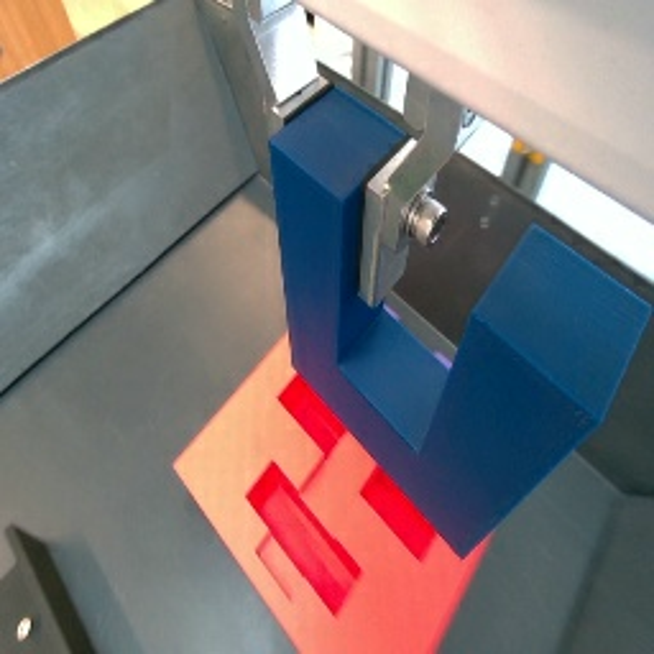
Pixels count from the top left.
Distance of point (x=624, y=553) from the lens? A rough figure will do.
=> 0.35 m
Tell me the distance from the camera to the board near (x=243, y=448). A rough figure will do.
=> 0.36 m
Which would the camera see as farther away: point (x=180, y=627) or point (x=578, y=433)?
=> Point (x=180, y=627)
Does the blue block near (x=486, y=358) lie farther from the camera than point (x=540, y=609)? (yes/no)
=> No
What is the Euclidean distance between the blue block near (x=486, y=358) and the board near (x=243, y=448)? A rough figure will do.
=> 0.29 m
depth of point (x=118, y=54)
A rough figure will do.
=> 0.50 m
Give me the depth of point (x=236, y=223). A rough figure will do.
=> 0.56 m
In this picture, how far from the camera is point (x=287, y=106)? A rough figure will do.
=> 0.13 m
